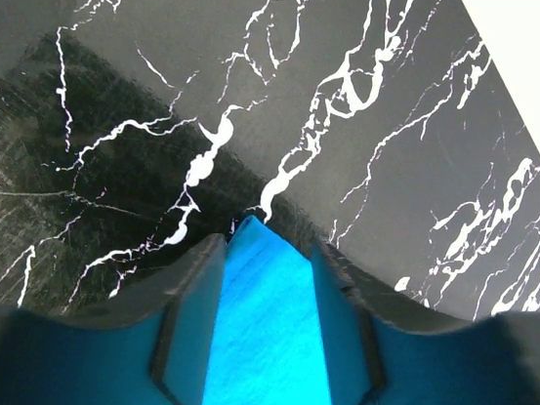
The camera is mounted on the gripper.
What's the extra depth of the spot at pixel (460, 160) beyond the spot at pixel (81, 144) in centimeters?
I'd say 9.6 cm.
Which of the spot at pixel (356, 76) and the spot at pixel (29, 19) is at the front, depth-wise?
Should be the spot at pixel (29, 19).
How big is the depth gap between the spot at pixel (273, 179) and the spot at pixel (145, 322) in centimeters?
Around 9.0 cm deeper.
